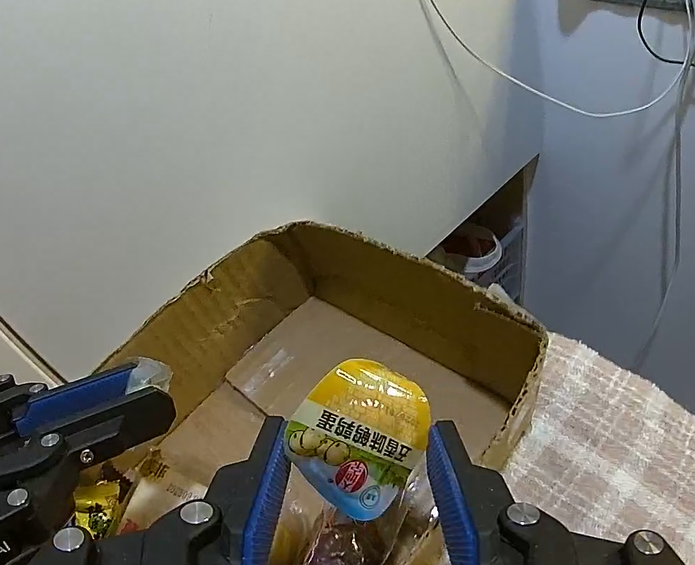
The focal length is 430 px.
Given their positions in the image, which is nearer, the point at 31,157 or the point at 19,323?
the point at 31,157

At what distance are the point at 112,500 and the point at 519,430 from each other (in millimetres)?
191

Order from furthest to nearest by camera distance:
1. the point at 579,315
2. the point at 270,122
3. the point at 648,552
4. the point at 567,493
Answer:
1. the point at 579,315
2. the point at 270,122
3. the point at 567,493
4. the point at 648,552

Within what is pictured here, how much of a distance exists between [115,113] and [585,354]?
29.4 cm

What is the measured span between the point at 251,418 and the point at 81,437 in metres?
0.116

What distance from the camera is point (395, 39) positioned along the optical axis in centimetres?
32.8

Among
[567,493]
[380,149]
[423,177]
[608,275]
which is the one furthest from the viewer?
[608,275]

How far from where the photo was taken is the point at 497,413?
191 mm

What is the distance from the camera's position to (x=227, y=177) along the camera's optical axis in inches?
11.18

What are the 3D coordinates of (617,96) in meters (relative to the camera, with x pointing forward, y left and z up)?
(0.429, -0.331, 0.240)

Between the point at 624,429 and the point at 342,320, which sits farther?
the point at 342,320

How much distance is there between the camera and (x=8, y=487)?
85 millimetres

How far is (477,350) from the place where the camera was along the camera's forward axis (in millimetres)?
193

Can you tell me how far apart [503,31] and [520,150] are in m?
0.173

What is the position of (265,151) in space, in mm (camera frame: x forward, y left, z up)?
(297, 58, 94)

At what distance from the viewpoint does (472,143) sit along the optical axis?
18.04 inches

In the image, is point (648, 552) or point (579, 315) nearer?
point (648, 552)

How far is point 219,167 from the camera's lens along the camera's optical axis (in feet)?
0.910

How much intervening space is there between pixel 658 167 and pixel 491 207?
27.0cm

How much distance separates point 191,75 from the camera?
23.5 cm

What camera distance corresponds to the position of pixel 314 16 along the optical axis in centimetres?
27.2

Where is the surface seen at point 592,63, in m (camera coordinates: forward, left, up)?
(0.428, -0.299, 0.280)

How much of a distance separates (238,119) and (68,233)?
0.431ft
